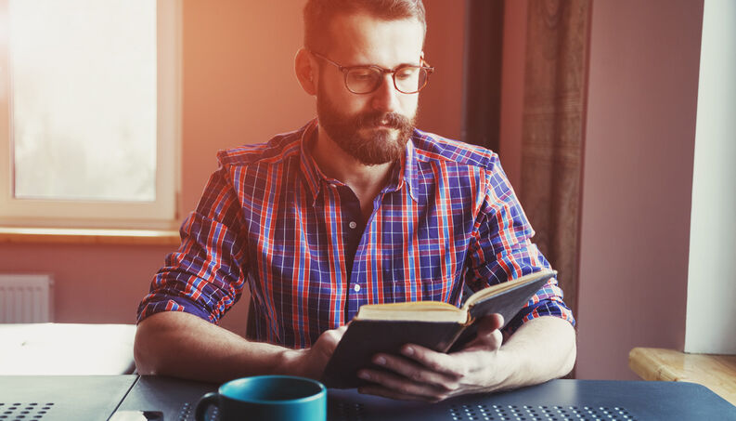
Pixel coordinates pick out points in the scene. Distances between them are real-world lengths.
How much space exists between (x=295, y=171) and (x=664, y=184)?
0.89 meters

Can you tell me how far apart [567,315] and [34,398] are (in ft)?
2.90

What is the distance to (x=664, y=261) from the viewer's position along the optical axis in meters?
1.73

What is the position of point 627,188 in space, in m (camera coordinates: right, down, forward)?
(0.64, -0.05, 1.78)

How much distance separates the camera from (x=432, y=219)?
147 centimetres

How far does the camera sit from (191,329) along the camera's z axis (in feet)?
3.96

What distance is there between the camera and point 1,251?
3209 mm

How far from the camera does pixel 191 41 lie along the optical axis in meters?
3.20

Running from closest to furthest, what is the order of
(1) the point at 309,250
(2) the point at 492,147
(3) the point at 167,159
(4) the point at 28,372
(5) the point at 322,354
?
(5) the point at 322,354 < (1) the point at 309,250 < (4) the point at 28,372 < (2) the point at 492,147 < (3) the point at 167,159

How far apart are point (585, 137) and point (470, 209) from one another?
518 millimetres

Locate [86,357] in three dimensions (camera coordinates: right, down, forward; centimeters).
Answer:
(-77, 40, 197)

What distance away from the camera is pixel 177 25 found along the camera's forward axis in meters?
3.24

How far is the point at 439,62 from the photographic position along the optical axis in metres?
3.20

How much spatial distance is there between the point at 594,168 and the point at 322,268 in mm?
804

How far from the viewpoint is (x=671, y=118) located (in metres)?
1.71

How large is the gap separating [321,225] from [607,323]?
83 centimetres

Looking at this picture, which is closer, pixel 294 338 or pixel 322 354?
pixel 322 354

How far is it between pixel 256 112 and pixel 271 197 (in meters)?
1.83

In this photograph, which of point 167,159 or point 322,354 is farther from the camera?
point 167,159

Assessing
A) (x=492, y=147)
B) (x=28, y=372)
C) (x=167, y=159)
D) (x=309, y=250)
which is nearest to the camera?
(x=309, y=250)

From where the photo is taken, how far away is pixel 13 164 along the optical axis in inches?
132

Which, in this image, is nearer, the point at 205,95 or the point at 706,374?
the point at 706,374

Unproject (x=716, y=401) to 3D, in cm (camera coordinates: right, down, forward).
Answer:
(48, 26, 100)
